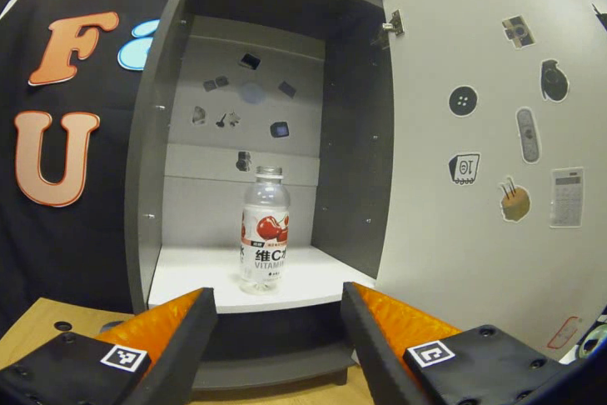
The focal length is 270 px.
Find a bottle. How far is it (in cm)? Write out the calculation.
Position in the image: (266, 212)
Edges: (241, 228), (287, 232)
Size in the image = √((287 - 241)² + (232 - 228)²) = 46 px
Physical size ≈ 6.1 cm
Depth = focal length × physical size / size in the image = 270 × 6.1 / 46 = 35.8 cm
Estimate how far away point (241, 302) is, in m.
0.30
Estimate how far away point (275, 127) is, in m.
0.62
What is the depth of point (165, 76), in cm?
33.2
